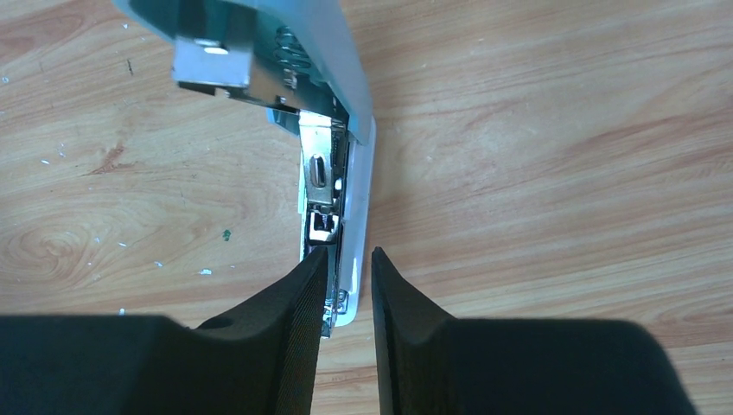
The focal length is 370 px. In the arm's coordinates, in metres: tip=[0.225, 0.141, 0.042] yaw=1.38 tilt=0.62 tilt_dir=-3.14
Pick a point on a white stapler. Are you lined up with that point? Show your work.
White stapler: at (265, 51)
Spot straight below the gripper: (350, 249)
Gap right in the picture ≈ -0.003 m
Gap up in the picture ≈ 0.068 m
Picture right, in the arm's axes = (cos(yaw), sin(yaw)) = (cos(1.38), sin(1.38)) = (0.190, 0.982)
Picture up, in the arm's axes = (-sin(yaw), cos(yaw)) = (-0.982, 0.190)
Move = gap right × picture right + gap up × picture up = -0.003 × (0.190, 0.982) + 0.068 × (-0.982, 0.190) = (-0.067, 0.010) m
Goal = tip + move = (0.225, 0.141) + (-0.067, 0.010) = (0.158, 0.151) m
Length of the move = √((-0.067)² + 0.010²) = 0.068 m
Lined up (within 0.02 m)? 0.068 ≥ 0.02, so no
